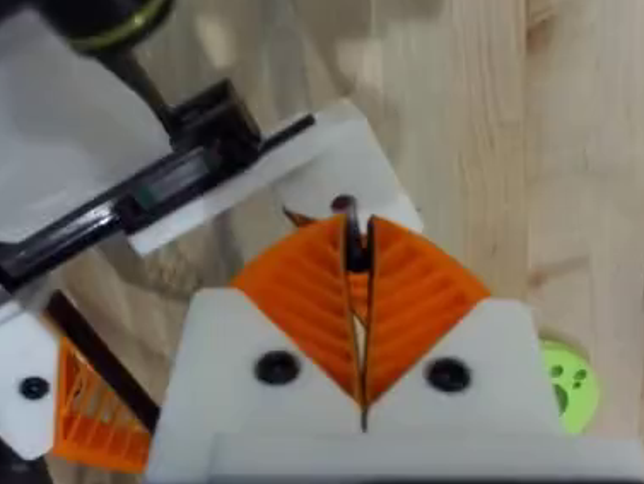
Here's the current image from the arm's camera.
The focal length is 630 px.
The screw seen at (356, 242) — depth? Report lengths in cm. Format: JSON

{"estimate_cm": 18.5}

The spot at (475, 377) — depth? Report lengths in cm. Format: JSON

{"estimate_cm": 14.1}

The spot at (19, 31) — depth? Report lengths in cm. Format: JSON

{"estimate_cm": 10.6}

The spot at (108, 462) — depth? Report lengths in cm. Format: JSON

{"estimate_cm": 25.4}

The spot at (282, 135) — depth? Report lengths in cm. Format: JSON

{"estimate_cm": 20.3}

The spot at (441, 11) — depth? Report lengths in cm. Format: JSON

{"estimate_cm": 36.5}

